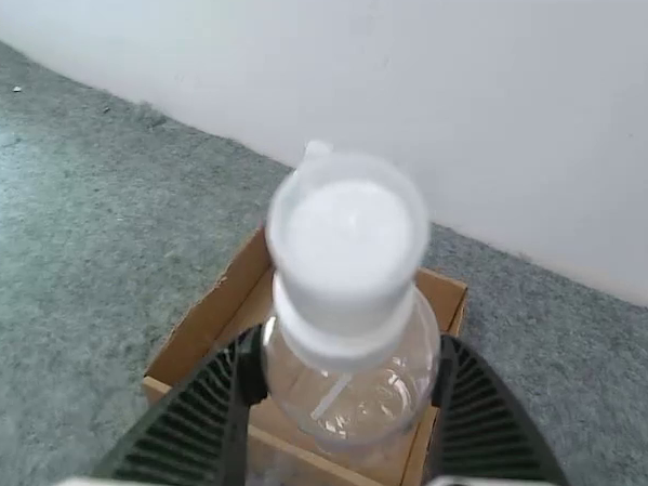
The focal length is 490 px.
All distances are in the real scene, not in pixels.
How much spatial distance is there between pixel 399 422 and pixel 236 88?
1.344 ft

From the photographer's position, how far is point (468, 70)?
1.158 ft

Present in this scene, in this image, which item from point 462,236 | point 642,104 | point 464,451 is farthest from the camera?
point 462,236

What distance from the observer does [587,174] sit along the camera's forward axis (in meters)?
0.363

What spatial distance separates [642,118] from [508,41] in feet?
0.338

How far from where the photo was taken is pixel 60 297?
0.350 m

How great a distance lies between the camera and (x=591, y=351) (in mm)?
365

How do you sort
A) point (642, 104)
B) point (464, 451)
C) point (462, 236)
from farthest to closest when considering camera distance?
point (462, 236) → point (642, 104) → point (464, 451)

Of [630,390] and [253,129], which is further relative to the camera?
[253,129]

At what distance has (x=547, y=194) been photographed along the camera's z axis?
38.9cm

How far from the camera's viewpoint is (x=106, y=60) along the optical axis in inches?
20.41

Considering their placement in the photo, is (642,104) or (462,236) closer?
(642,104)

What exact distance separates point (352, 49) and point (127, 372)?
0.935 feet

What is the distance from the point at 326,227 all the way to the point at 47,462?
0.935ft

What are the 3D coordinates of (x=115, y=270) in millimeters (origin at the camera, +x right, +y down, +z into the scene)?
(-155, 20, 369)

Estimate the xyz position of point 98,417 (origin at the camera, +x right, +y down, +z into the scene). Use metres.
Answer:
(-0.134, 0.104, 0.297)

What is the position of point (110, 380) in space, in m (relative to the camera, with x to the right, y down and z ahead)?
(-0.134, 0.086, 0.313)

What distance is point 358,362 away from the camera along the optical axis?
97 mm

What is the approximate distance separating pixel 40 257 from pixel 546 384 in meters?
0.381

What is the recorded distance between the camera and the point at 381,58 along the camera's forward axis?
0.378 metres

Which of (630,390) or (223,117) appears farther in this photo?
(223,117)

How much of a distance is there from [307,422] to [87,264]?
0.313m

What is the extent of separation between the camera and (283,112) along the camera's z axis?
45.4 cm
